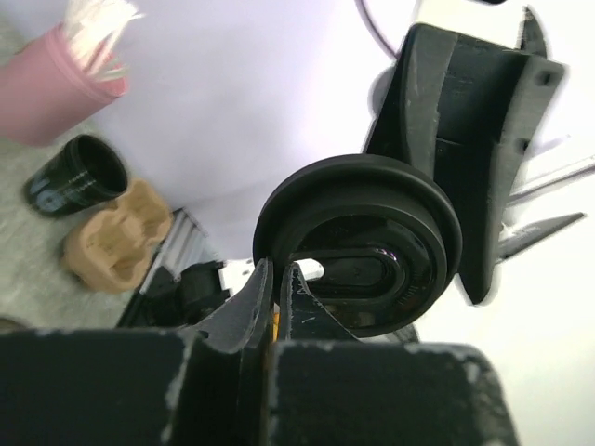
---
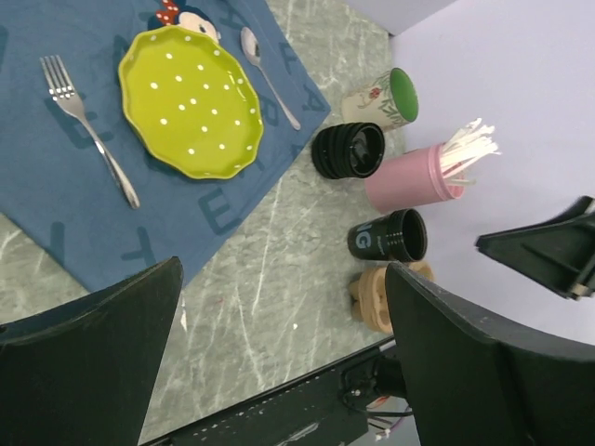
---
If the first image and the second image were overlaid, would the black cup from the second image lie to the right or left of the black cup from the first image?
right
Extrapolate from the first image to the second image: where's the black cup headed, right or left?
right
